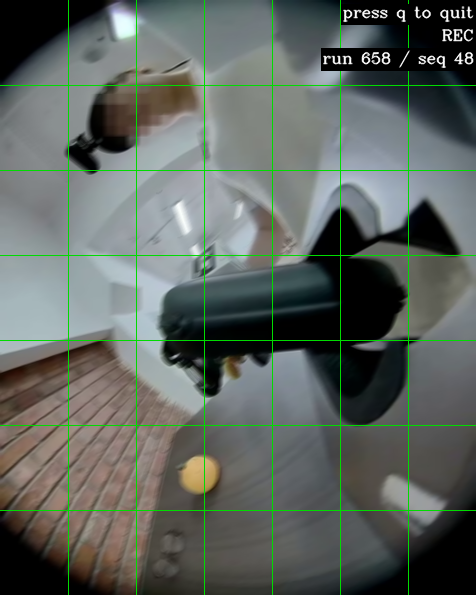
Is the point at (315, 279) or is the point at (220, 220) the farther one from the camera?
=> Of the point at (315, 279) and the point at (220, 220), the one sitting further away is the point at (220, 220).
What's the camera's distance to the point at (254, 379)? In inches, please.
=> The point at (254, 379) has a depth from the camera of 16.7 in.
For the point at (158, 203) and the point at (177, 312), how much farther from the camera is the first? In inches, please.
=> Compared with the point at (177, 312), the point at (158, 203) is farther from the lens by 81.4 in.
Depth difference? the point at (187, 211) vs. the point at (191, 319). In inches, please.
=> Relative to the point at (191, 319), the point at (187, 211) is further back by 116.7 in.
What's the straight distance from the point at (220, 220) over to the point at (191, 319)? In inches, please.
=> The straight-line distance between the point at (220, 220) and the point at (191, 319) is 210.4 in.
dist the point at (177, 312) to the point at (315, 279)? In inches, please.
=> A string stretched from the point at (177, 312) to the point at (315, 279) would measure 3.7 in.
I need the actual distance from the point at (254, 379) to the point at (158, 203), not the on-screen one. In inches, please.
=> A string stretched from the point at (254, 379) to the point at (158, 203) would measure 123.9 in.
